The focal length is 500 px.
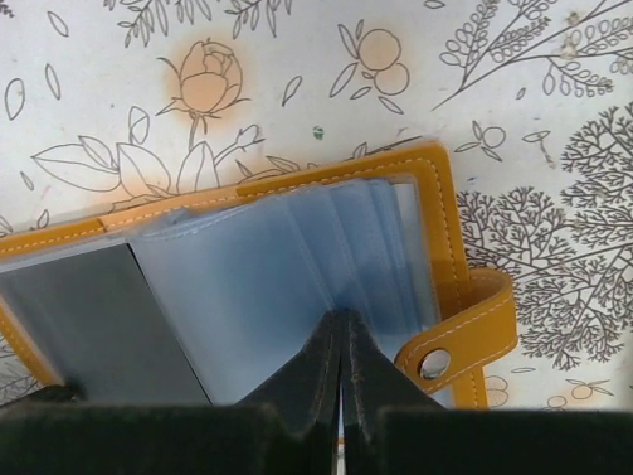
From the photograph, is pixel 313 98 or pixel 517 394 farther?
pixel 517 394

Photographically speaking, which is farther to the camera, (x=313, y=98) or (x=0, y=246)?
(x=0, y=246)

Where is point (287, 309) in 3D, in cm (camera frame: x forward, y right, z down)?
(15.4, -0.9, 2.2)

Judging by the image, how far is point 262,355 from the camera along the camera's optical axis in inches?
6.32

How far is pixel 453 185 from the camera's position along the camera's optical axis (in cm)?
13.2

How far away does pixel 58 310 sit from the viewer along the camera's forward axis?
16.9cm

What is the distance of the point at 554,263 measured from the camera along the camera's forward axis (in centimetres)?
14.1

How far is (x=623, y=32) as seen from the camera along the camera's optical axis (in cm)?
11.1

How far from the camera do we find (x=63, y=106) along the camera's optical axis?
0.460 ft

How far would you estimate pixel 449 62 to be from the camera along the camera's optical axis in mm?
120

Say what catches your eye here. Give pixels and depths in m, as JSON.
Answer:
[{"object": "small round metal snap stud", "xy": [434, 363], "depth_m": 0.128}, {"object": "short tan strap", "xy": [478, 316], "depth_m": 0.127}]

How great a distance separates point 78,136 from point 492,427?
0.143 metres

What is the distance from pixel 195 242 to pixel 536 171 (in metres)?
0.098

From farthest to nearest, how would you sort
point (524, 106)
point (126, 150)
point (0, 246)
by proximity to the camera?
1. point (0, 246)
2. point (126, 150)
3. point (524, 106)

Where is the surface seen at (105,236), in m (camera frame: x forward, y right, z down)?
(0.157, -0.065, 0.000)

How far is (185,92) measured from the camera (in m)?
0.133

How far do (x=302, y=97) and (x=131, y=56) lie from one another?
0.045 meters

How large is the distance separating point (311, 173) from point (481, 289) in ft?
0.197
